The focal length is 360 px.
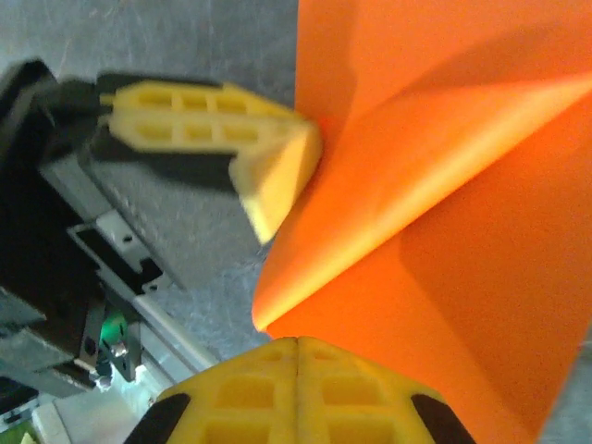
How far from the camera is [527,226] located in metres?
0.09

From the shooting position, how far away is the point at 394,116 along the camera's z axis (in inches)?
4.01

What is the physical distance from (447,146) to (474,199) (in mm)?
21

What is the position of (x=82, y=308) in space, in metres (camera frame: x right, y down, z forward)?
(-0.064, 0.026, 0.105)

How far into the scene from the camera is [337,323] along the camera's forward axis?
0.433 ft

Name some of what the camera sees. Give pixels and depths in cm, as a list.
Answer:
- paper (444,231): 10.1 cm

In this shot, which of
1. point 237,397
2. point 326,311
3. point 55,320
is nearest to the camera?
point 237,397

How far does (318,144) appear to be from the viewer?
0.12 m

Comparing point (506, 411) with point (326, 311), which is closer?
point (506, 411)

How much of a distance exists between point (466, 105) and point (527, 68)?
0.02m

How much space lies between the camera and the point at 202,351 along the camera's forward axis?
0.713 feet

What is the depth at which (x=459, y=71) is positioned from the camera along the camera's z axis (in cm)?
9.3

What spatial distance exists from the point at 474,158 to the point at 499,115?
1.0 cm

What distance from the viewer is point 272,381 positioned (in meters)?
0.07

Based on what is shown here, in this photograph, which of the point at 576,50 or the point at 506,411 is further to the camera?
the point at 506,411

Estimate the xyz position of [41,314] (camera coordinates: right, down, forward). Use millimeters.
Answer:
(-62, 23, 86)

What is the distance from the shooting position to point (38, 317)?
8.6 cm
